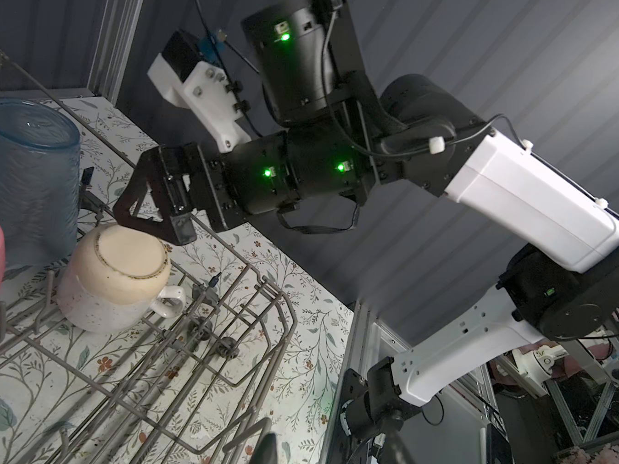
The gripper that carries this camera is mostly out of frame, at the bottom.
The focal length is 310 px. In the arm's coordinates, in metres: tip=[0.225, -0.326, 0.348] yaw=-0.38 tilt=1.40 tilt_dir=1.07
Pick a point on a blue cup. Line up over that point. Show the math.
Blue cup: pixel (28, 140)
Spot straight below the gripper: below the picture
Gap right in the picture ≈ -0.216 m
Gap up in the picture ≈ 0.234 m
Picture right, in the arm's axes = (cos(yaw), sin(yaw)) = (cos(-0.38), sin(-0.38)) = (0.929, -0.371)
Picture up, in the arm's axes = (-sin(yaw), cos(yaw)) = (0.371, 0.929)
Move = gap right × picture right + gap up × picture up = -0.216 × (0.929, -0.371) + 0.234 × (0.371, 0.929) = (-0.114, 0.298) m
New position = tip + move = (0.225, -0.326) + (-0.114, 0.298) = (0.111, -0.028) m
Distance to move = √((-0.114)² + 0.298²) = 0.319 m
Lined up before moving (within 0.02 m)? 0.319 ≥ 0.02, so no
